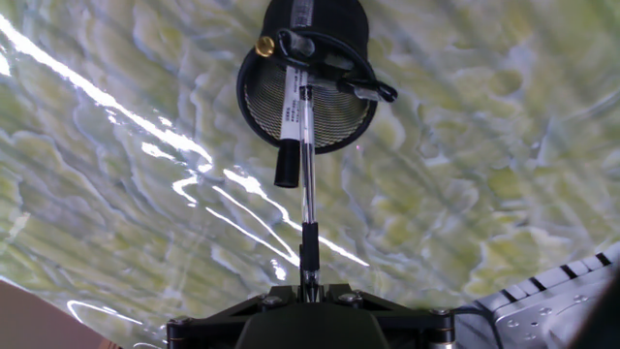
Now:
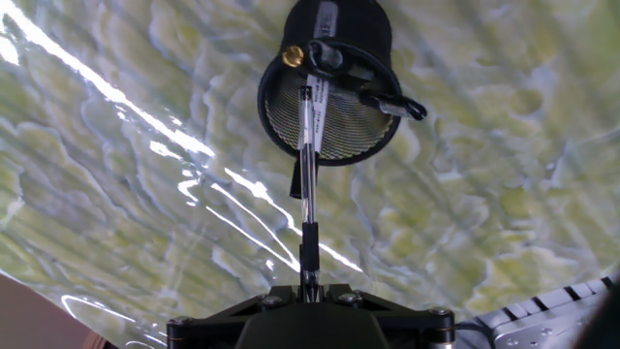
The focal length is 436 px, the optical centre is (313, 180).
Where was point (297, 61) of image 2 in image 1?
[270, 51]
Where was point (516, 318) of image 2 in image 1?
[515, 300]
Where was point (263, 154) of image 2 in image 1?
[252, 149]
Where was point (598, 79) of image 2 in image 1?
[574, 55]
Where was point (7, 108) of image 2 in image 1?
[2, 118]
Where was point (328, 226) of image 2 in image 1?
[323, 217]
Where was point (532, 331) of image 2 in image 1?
[531, 311]
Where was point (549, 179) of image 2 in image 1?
[535, 158]
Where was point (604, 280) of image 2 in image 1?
[598, 256]
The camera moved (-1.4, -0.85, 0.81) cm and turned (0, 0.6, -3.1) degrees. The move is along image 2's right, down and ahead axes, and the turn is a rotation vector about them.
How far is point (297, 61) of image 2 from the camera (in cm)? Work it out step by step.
In image 1: (270, 51)
Lens distortion: small
With the camera's turn undone = (270, 51) rotated by (0, -0.6, 3.1) degrees = (272, 49)
Disparity in x = 272 − 297 = -25 px
Pixels from centre = 272 − 313 = -41 px
Depth = (focal length × move right − pixels from centre × move ahead) / disparity = (436 × (-1.4) − (-41) × 0.81) / (-25) = (-610.4 − (-33.21)) / (-25) = -577.19 / (-25) = 23.1 cm
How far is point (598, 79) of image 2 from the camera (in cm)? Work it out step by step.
In image 1: (574, 55)
Lens distortion: small
With the camera's turn undone = (574, 55) rotated by (0, -0.6, 3.1) degrees = (574, 70)
Disparity in x = 574 − 598 = -24 px
Pixels from centre = 574 − 313 = 261 px
Depth = (focal length × move right − pixels from centre × move ahead) / disparity = (436 × (-1.4) − 261 × 0.81) / (-24) = (-610.4 − 211.41) / (-24) = -821.81 / (-24) = 34.2 cm
